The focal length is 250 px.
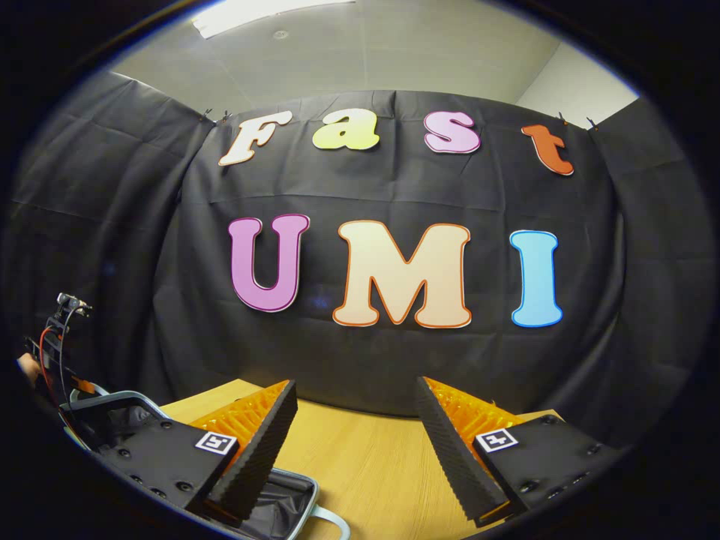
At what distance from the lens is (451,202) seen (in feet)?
2.166

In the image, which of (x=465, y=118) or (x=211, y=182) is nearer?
(x=465, y=118)

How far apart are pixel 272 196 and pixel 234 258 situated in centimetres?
26.6

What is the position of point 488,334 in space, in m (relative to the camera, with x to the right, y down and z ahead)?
(0.366, 0.206, 0.591)

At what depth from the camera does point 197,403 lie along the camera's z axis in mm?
515

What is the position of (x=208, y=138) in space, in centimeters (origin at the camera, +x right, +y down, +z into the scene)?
(-76.6, -76.5, 86.2)

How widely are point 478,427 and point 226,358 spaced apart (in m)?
0.888

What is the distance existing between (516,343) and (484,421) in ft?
2.097

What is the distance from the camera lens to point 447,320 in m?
0.616

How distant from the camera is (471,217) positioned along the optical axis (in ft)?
2.112

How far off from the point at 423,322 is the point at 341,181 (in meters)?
0.539

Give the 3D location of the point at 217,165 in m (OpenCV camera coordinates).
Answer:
(-0.605, -0.513, 0.808)

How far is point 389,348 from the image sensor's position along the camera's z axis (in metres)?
0.629

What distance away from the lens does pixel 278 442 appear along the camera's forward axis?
9.5 cm

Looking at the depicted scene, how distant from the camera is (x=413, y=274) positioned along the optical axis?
644mm

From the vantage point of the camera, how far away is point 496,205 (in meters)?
0.632

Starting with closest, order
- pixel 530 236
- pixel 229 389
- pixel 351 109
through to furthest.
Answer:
pixel 530 236 < pixel 229 389 < pixel 351 109

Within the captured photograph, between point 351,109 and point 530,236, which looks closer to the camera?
point 530,236

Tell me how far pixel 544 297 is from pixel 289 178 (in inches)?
36.09

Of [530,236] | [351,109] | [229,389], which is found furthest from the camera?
[351,109]

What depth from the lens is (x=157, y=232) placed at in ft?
2.341

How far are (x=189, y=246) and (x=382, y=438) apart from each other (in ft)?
3.238

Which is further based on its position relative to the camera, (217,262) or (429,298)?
(217,262)
